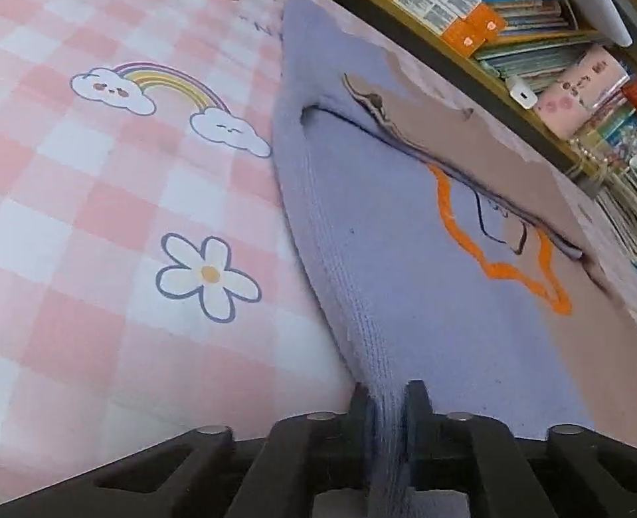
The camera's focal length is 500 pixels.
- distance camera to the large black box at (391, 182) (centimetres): not found
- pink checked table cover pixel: (25, 147)
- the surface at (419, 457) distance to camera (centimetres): 9.0
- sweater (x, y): (424, 278)
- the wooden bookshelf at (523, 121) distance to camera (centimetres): 74.8
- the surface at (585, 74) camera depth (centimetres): 67.6
